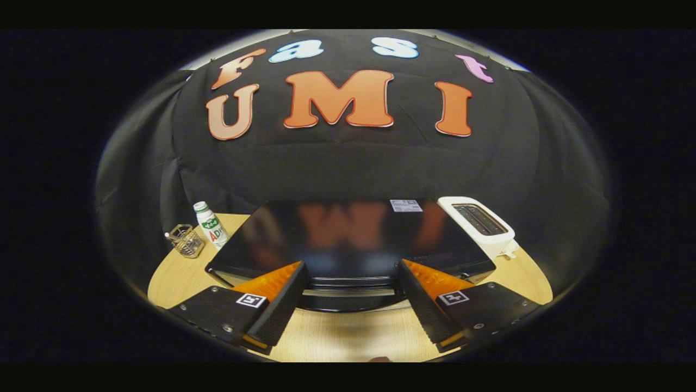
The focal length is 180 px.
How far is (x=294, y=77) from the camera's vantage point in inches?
17.94

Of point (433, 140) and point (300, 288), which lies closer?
point (300, 288)

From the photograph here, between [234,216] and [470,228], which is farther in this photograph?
[234,216]

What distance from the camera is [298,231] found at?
24.4cm

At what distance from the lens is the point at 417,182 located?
2.125 ft

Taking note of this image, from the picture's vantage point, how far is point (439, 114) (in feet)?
1.670

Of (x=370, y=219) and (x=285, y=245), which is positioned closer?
(x=285, y=245)

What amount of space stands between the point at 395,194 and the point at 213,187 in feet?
2.888

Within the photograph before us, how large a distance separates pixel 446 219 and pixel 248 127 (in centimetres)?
74.2

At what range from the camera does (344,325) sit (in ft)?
0.785

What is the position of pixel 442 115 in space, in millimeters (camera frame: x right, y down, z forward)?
(326, -360, 509)

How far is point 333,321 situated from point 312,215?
227mm

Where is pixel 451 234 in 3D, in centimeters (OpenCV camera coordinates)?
(14.5, 5.2, 23.3)

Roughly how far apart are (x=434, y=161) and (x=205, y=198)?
3.731ft

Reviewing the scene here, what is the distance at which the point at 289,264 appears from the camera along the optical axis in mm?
182

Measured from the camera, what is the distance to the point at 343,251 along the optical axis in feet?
0.682

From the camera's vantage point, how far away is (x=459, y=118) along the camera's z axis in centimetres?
50.3
